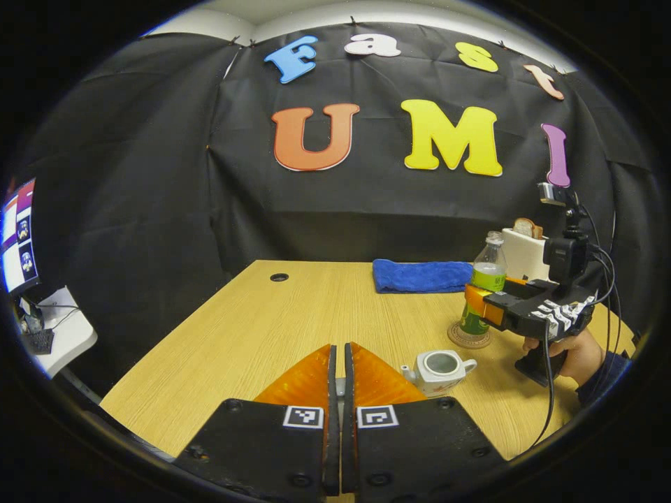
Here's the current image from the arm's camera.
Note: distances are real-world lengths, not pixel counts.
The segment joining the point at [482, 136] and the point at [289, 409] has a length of 856 mm.
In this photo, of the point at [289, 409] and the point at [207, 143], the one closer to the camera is the point at [289, 409].
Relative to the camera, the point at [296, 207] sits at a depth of 724 mm.
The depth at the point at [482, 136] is 532 mm.
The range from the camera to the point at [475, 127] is 529 mm.
